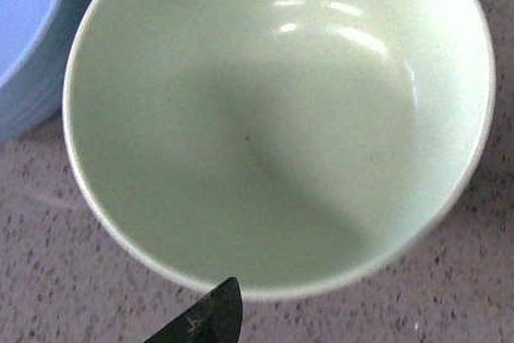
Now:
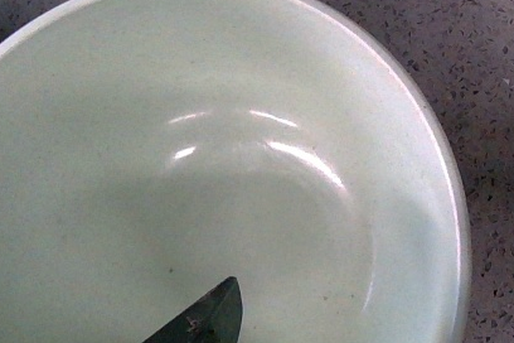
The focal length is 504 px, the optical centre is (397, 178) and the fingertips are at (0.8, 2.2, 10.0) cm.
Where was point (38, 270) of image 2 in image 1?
[149, 121]
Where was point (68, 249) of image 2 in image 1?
[171, 109]
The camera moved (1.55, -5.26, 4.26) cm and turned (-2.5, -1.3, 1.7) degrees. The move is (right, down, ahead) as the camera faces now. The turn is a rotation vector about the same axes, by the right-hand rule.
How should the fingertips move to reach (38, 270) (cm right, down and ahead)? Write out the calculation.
In image 1: (149, 121)
Lens distortion: small
Without the rotation = (149, 121) rotated by (2.5, 1.3, -1.7) degrees = (160, 107)
Parallax in y = 107 - 270 = -163 px
Pixels from centre = 107 - 178 = -71 px
Depth = (focal length * move down - pixels from centre * move ahead) / parallax = (504 * (-5.26) - (-71) * 4.26) / (-163) = (-2651.04 - (-302.46)) / (-163) = -2348.58 / (-163) = 14.4 cm
Right of the camera ~ -10.4 cm
Down from the camera ~ 2.7 cm
From the fingertips = (right, down, depth) - fingertips = (-10.4, 2.7, 14.4) - (0.8, 2.2, 10.0) = (-11.2, 0.5, 4.4) cm
Between the fingers? no
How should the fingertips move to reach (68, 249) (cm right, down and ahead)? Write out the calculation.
In image 1: (171, 109)
Lens distortion: small
Without the rotation = (171, 109) rotated by (2.5, 1.3, -1.7) degrees = (181, 94)
Parallax in y = 94 - 249 = -155 px
Pixels from centre = 94 - 178 = -84 px
Depth = (focal length * move down - pixels from centre * move ahead) / parallax = (504 * (-5.26) - (-84) * 4.26) / (-155) = (-2651.04 - (-357.84)) / (-155) = -2293.2 / (-155) = 14.8 cm
Right of the camera = (x - centre x) * depth / focal length = (68 - 397) * 14.8 / 504 = -9.7 cm
Down from the camera = (y - centre y) * depth / focal length = (249 - 178) * 14.8 / 504 = 2.1 cm
From the fingertips = (right, down, depth) - fingertips = (-9.7, 2.1, 14.8) - (0.8, 2.2, 10.0) = (-10.5, -0.1, 4.8) cm
Between the fingers? no
